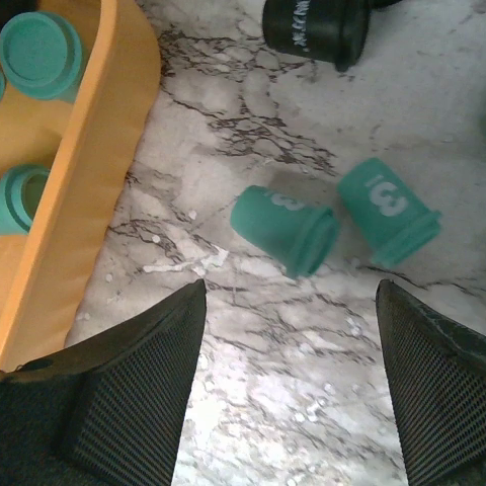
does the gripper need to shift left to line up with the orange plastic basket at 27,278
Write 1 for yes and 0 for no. 1
